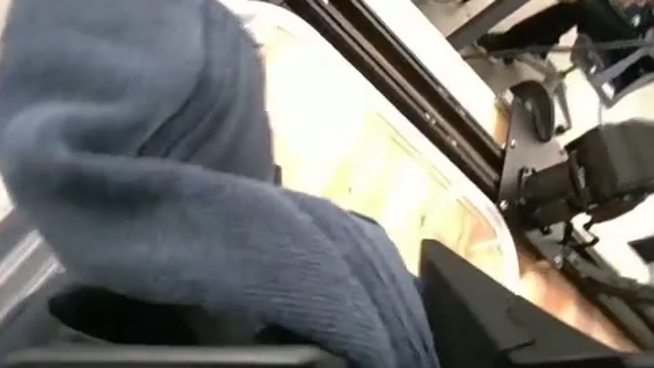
farther object (point (481, 153) | point (257, 195)): Point (481, 153).
point (335, 114) camera range: 40 cm.
depth margin point (397, 115) over point (179, 238): 36 cm.
point (47, 111) vs point (373, 287) closest: Point (373, 287).
range point (481, 153) to point (257, 195): 46 cm.
Euclidean distance point (373, 287) to point (179, 238): 4 cm.
measured distance point (397, 115) to point (335, 114): 8 cm.
